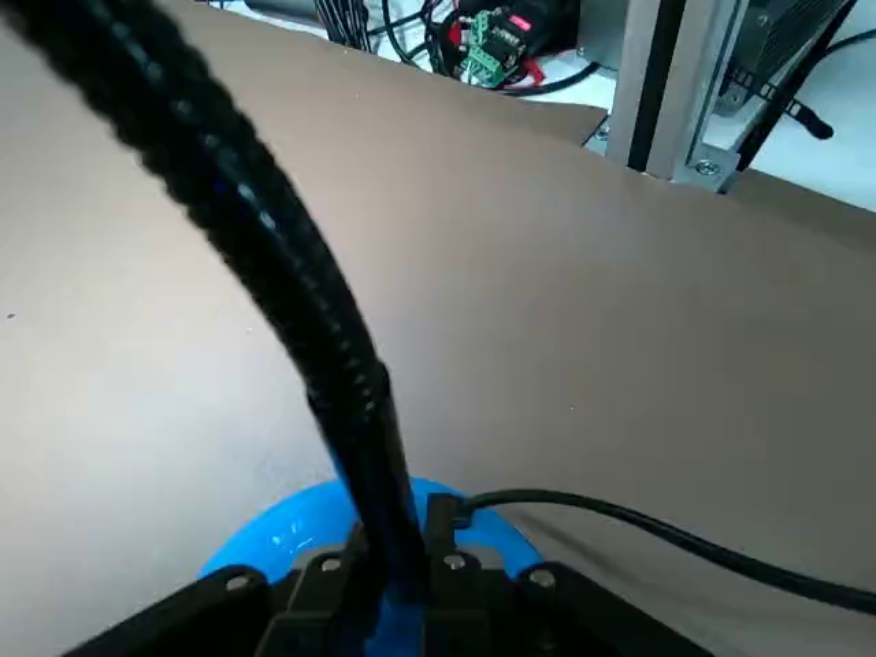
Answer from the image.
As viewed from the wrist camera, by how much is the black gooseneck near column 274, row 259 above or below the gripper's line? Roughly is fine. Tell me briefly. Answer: Should be 7 cm up.
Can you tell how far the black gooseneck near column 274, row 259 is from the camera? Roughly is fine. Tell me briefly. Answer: 5 cm.
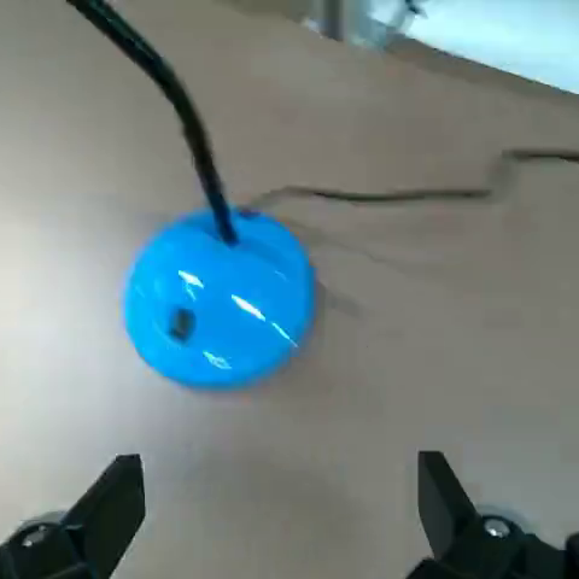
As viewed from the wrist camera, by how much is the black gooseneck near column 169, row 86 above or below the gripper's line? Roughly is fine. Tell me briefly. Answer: Should be 14 cm up.
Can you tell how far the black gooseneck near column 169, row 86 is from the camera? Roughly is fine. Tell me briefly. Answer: 22 cm.
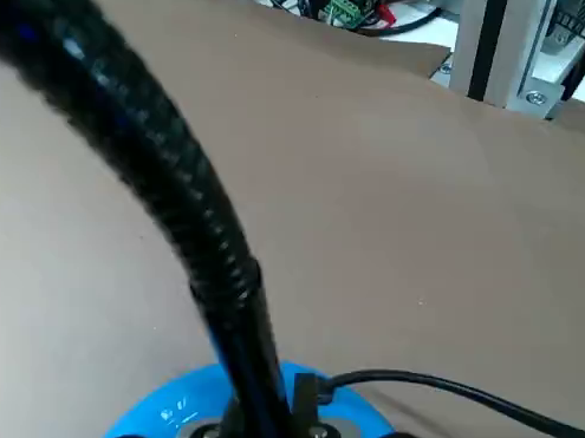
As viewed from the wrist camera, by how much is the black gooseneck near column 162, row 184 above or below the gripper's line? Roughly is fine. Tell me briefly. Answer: Should be 7 cm up.
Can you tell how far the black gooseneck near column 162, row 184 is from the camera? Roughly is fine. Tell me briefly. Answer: 5 cm.
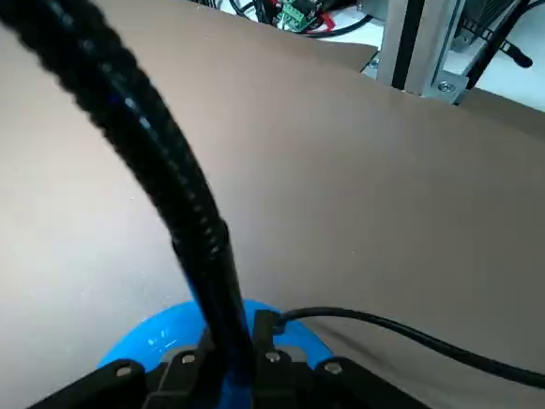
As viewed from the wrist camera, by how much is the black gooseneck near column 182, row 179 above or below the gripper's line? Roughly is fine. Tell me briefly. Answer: Should be 7 cm up.
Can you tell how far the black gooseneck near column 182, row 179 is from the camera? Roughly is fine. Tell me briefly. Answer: 6 cm.
